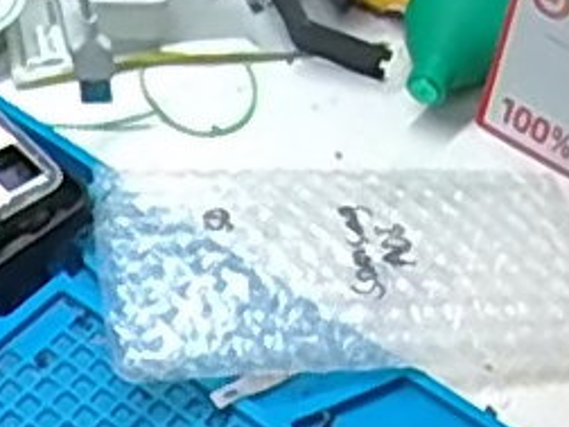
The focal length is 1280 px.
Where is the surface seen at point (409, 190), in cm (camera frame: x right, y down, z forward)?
(4.6, -0.8, 46.9)

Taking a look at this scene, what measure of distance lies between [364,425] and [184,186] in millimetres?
109

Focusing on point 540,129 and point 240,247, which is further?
point 540,129

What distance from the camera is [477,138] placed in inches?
20.17

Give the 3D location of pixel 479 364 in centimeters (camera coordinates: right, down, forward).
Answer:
(6.4, 5.0, 42.9)

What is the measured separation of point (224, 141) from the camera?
50.1 cm

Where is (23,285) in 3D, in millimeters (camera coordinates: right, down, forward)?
(-88, 24, 435)

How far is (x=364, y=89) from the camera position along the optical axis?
53.1 cm

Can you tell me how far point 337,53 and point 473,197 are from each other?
0.099 metres

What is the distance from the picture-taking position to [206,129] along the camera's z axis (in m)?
0.506

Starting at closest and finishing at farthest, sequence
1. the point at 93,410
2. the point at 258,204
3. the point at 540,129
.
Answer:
the point at 93,410 < the point at 258,204 < the point at 540,129

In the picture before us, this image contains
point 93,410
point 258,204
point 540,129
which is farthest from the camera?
point 540,129

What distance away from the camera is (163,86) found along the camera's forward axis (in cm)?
52.0

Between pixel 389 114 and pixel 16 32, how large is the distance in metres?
0.159

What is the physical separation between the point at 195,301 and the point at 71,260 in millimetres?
55

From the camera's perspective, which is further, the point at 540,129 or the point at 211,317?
the point at 540,129

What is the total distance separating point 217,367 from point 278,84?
0.529 feet

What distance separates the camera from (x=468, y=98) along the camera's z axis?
0.522m

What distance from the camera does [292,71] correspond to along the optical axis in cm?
53.5

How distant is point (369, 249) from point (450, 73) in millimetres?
99

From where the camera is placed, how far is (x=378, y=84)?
0.531 meters

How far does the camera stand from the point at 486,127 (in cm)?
51.8
